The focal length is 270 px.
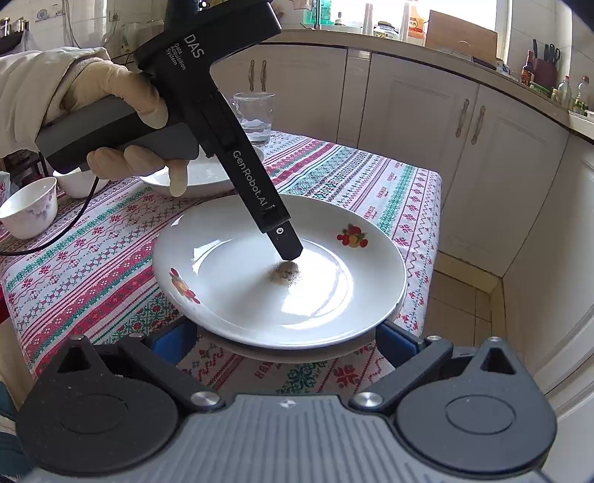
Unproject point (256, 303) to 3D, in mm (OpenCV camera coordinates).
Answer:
(-18, 29, 163)

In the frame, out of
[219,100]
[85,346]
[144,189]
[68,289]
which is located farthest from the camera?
[144,189]

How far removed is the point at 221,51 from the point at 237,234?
5.10 inches

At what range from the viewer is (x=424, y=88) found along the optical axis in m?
0.71

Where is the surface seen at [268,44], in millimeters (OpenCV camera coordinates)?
(-75, -832, 857)

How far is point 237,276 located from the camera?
7.06 inches

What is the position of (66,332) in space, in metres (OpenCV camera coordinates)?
(-0.182, 0.063, 0.167)

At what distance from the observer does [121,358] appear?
78 mm

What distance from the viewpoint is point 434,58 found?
0.60m

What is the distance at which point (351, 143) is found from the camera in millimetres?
969

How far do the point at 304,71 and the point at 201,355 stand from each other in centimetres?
104.6

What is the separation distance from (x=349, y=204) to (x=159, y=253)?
248mm

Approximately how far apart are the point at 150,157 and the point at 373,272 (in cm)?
17.2

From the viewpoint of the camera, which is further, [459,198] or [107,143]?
[459,198]

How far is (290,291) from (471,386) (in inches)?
5.06

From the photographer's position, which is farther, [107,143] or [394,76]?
[394,76]

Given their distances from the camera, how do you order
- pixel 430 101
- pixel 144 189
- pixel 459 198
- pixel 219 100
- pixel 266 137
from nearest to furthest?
pixel 219 100
pixel 144 189
pixel 266 137
pixel 430 101
pixel 459 198

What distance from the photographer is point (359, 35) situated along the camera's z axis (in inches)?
26.52

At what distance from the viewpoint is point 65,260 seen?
236mm

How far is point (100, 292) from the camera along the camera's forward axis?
0.666 ft

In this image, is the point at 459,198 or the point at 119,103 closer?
the point at 119,103

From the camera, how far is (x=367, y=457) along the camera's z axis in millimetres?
40

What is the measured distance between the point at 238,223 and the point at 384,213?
7.90 inches
